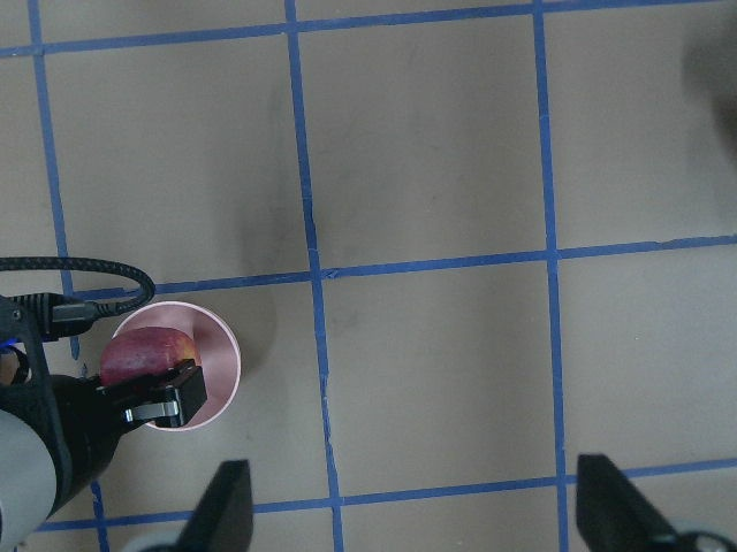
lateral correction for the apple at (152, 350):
Left.
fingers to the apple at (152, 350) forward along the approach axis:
0.237 m.
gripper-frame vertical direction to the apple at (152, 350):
Down.
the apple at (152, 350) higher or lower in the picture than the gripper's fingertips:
Higher.
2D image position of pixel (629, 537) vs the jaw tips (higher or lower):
Lower.
